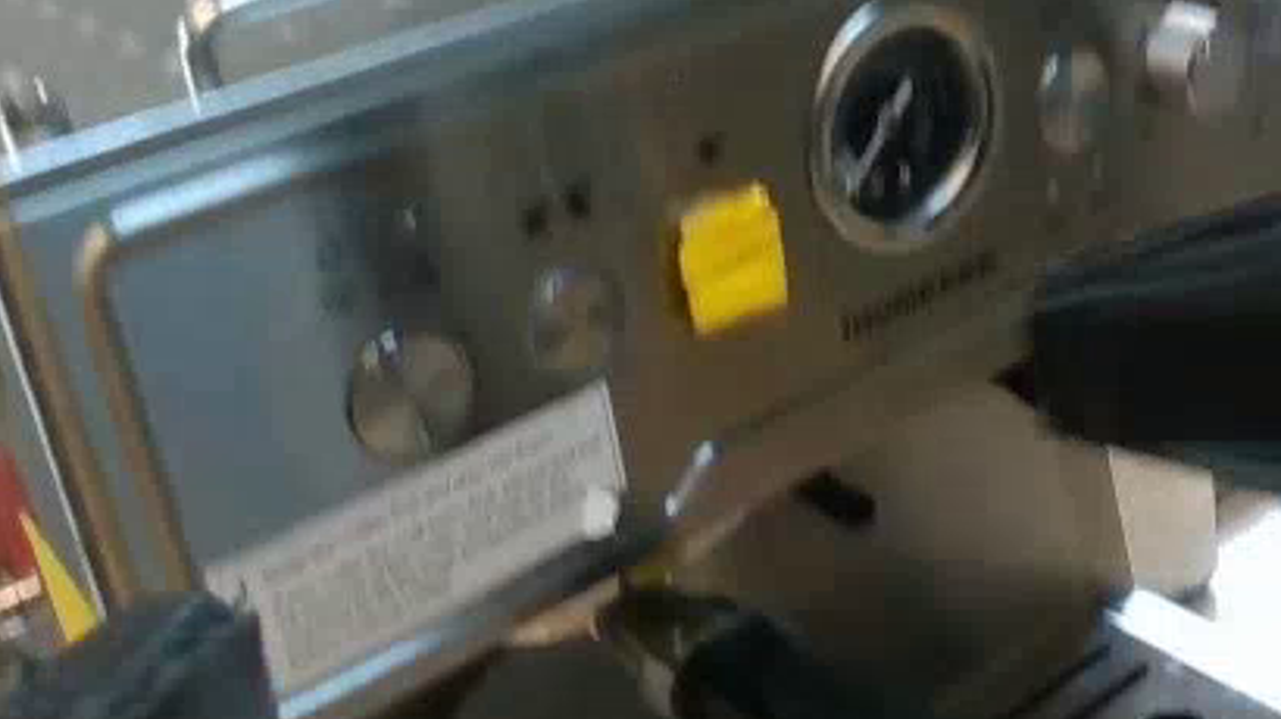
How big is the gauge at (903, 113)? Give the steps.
Real size ≈ 4.5 cm
Endpoints: (895, 249), (910, 6)
Apparent size = √((910 − 895)² + (249 − 6)²) = 243 px
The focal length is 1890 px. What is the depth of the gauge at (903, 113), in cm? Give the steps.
Distance from the camera = focal length × real size / apparent size = 1890 × 4.5 / 243 = 35.0 cm
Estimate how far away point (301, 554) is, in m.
0.28
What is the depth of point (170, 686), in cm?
10.4
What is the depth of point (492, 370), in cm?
29.4
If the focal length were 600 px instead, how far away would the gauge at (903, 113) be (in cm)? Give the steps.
Distance from the camera = focal length × real size / apparent size = 600 × 4.5 / 243 = 11.1 cm
